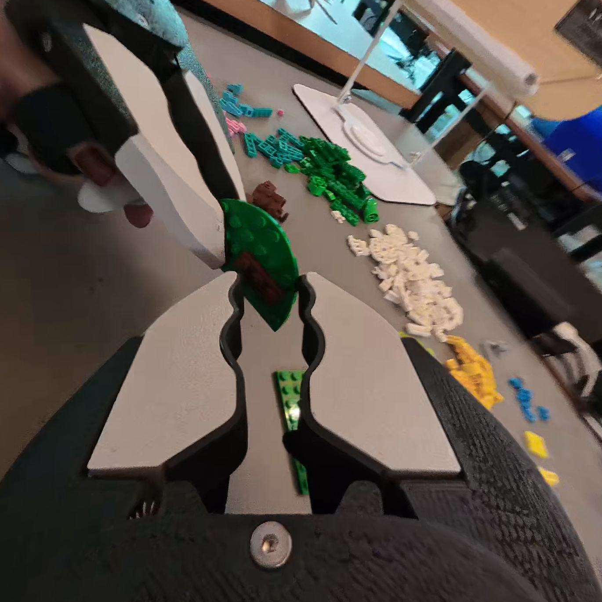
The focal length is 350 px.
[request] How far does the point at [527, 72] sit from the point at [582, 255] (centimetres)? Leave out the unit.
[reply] 169.4
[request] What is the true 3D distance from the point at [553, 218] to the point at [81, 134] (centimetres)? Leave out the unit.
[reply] 202.0
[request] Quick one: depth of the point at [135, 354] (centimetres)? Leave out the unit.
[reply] 8.6
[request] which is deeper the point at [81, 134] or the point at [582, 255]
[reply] point at [582, 255]
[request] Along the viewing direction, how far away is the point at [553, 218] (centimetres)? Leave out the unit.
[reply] 170.5
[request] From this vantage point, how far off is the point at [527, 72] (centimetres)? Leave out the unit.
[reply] 38.4
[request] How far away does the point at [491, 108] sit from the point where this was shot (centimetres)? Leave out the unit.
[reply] 176.4
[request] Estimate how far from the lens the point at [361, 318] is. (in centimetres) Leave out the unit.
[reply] 10.4
